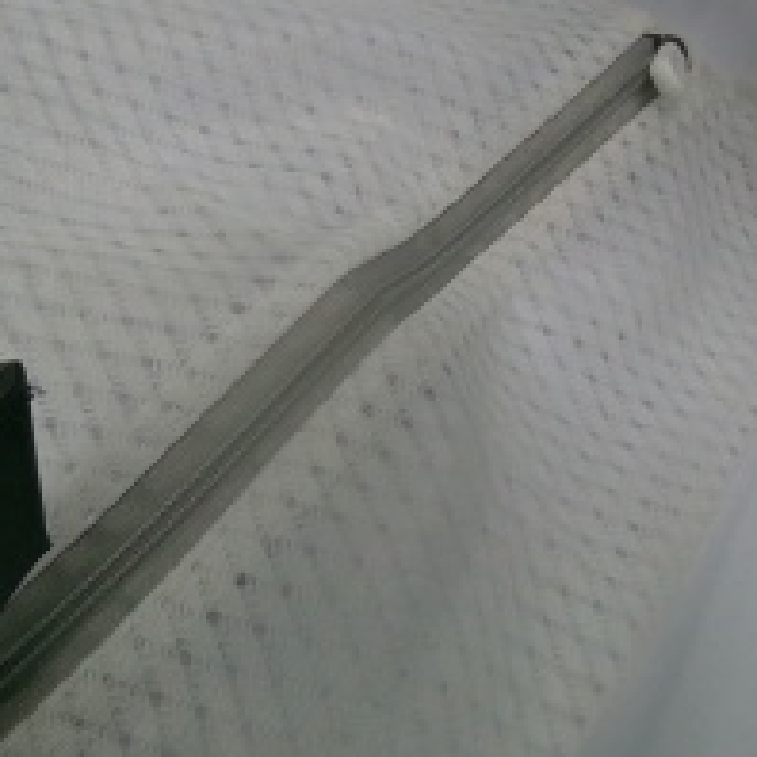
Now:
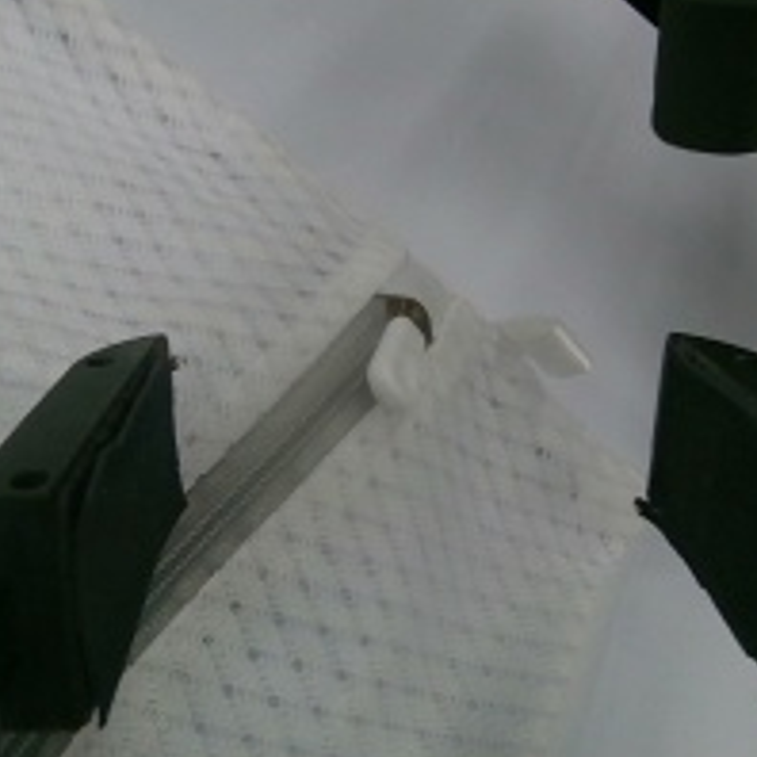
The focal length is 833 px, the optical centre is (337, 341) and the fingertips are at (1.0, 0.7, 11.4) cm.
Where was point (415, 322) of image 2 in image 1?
[679, 47]
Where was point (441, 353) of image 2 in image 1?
[697, 79]
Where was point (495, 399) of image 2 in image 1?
[734, 127]
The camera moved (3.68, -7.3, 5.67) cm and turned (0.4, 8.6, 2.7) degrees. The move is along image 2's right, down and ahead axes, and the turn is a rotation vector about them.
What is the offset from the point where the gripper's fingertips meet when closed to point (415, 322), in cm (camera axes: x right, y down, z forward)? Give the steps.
Same point in image 1: (679, 47)
Lens distortion: small
Without the rotation = (679, 47) rotated by (-0.4, -8.6, -2.7) degrees = (527, 55)
Disparity in y = 55 - 322 = -267 px
Pixels from centre = 55 - 341 = -286 px
Depth = (focal length * move down - pixels from centre * move ahead) / disparity = (833 * (-7.3) - (-286) * 5.67) / (-267) = (-6080.9 - (-1621.62)) / (-267) = -4459.28 / (-267) = 16.7 cm
Right of the camera = (x - centre x) * depth / focal length = (415 - 337) * 16.7 / 833 = 1.6 cm
Down from the camera = (y - centre y) * depth / focal length = (322 - 341) * 16.7 / 833 = -0.4 cm
Offset = (right, down, depth) - fingertips = (1.6, -0.4, 16.7) - (1.0, 0.7, 11.4) = (0.6, -1.1, 5.3) cm
Between the fingers? no
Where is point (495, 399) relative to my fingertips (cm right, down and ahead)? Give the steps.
Same point in image 1: (734, 127)
Lens distortion: small
Without the rotation = (734, 127) rotated by (-0.4, -8.6, -2.7) degrees = (580, 130)
Disparity in y = 130 - 399 = -269 px
Pixels from centre = 130 - 341 = -211 px
Depth = (focal length * move down - pixels from centre * move ahead) / disparity = (833 * (-7.3) - (-211) * 5.67) / (-269) = (-6080.9 - (-1196.37)) / (-269) = -4884.53 / (-269) = 18.2 cm
Right of the camera = (x - centre x) * depth / focal length = (495 - 337) * 18.2 / 833 = 3.5 cm
Down from the camera = (y - centre y) * depth / focal length = (399 - 341) * 18.2 / 833 = 1.3 cm
Offset = (right, down, depth) - fingertips = (3.5, 1.3, 18.2) - (1.0, 0.7, 11.4) = (2.5, 0.6, 6.8) cm
Between the fingers? no
